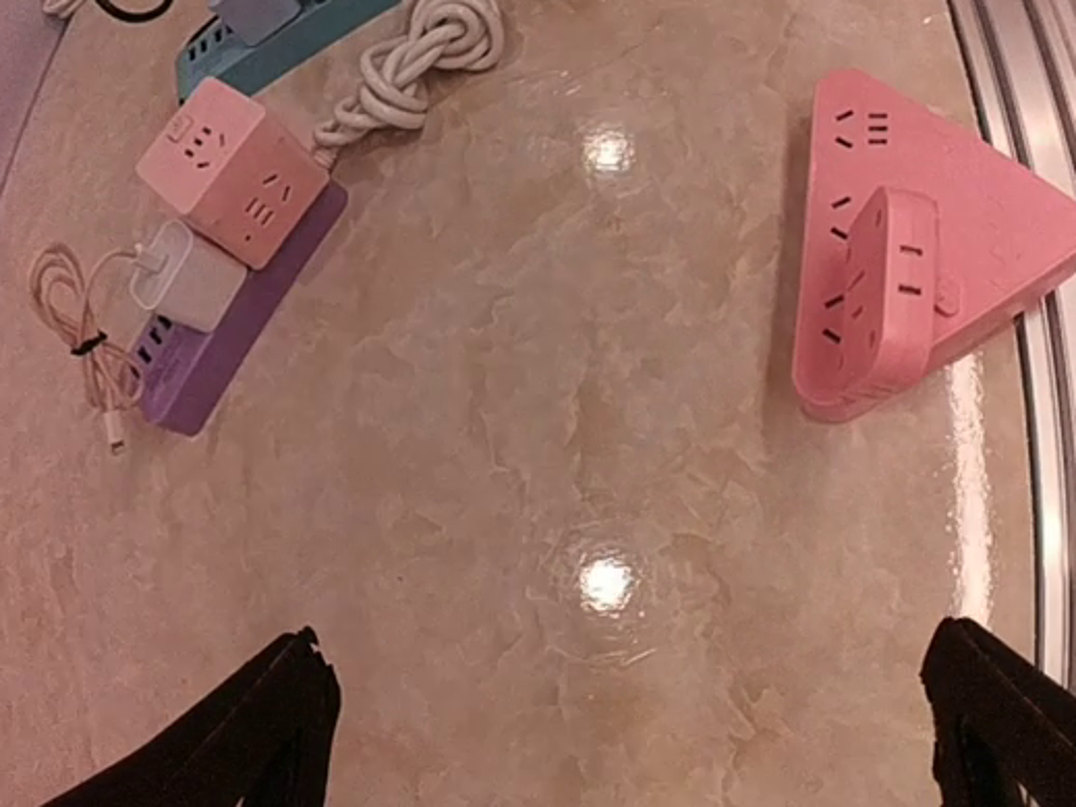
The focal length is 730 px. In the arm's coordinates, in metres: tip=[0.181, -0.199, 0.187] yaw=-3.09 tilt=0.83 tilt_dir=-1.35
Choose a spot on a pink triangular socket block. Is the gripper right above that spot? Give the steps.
Pink triangular socket block: at (1012, 237)
Going straight down, the gripper lands at: (714, 609)
Gap right in the image ≈ 0.125 m
Gap up in the image ≈ 0.126 m
Image right, in the arm's axes = (cos(yaw), sin(yaw)) = (cos(-3.09), sin(-3.09)) = (-0.999, -0.052)
Image up, in the arm's axes = (-sin(yaw), cos(yaw)) = (0.052, -0.999)
Move = gap right × image right + gap up × image up = 0.125 × (-0.999, -0.052) + 0.126 × (0.052, -0.999) = (-0.118, -0.132) m
New position = tip + move = (0.181, -0.199) + (-0.118, -0.132) = (0.063, -0.331) m
Length of the move = √((-0.118)² + (-0.132)²) = 0.177 m
Lined up (within 0.02 m)? 0.177 ≥ 0.02, so no
